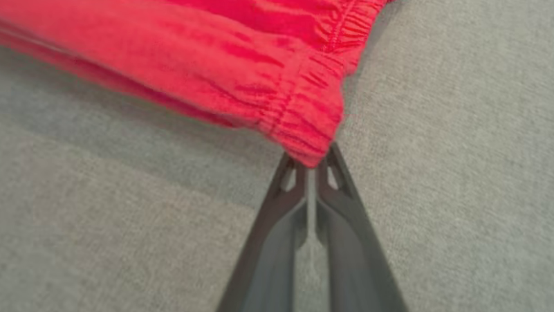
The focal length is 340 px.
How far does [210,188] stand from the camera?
181 millimetres

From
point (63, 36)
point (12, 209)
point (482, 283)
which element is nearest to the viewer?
point (63, 36)

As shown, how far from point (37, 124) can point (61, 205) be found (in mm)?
52

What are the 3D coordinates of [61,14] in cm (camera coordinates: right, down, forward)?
(-9.0, -5.9, 13.9)

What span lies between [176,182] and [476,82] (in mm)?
181

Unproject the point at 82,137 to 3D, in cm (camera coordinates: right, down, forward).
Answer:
(-10.7, -1.1, 19.3)

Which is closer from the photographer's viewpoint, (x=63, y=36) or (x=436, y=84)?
(x=63, y=36)

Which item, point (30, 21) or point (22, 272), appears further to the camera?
point (22, 272)

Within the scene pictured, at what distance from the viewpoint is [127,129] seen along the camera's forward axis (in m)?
0.192

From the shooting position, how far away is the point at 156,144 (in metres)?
0.189

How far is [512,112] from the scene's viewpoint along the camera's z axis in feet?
0.608

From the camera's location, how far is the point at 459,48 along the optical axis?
19.9cm

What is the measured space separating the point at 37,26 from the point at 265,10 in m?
0.104

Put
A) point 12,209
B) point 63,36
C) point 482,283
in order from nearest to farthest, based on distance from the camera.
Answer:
point 63,36 < point 482,283 < point 12,209

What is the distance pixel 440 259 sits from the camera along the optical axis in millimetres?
166

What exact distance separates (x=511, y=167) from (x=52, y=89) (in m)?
0.264

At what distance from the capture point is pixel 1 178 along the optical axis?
191mm

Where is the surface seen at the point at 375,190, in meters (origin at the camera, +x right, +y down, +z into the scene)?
(0.051, 0.018, 0.176)

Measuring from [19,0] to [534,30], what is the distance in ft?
0.950

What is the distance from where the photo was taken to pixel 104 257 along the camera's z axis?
17.7 centimetres

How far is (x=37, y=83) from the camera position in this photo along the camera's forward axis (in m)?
0.205

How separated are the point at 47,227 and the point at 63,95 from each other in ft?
0.244
